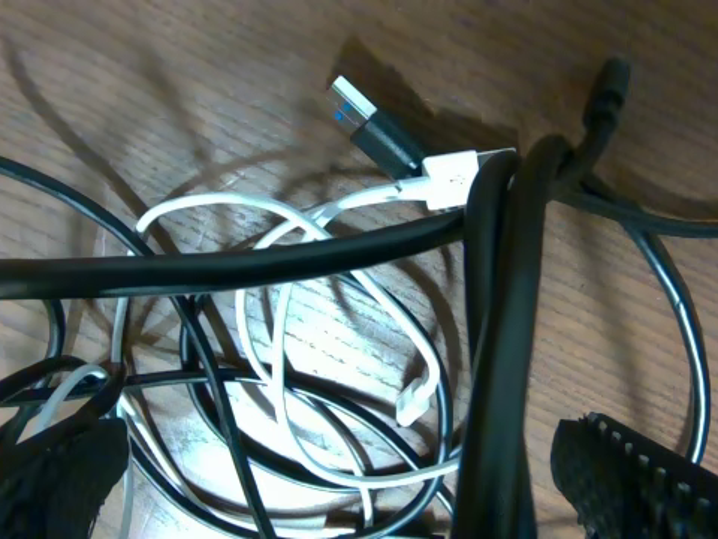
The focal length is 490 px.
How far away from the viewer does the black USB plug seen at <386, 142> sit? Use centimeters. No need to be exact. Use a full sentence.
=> Looking through the camera, the black USB plug seen at <386, 142> is about 13 cm away.
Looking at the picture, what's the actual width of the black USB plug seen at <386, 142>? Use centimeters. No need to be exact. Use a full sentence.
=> The physical width of the black USB plug seen at <386, 142> comes out to 1 cm.
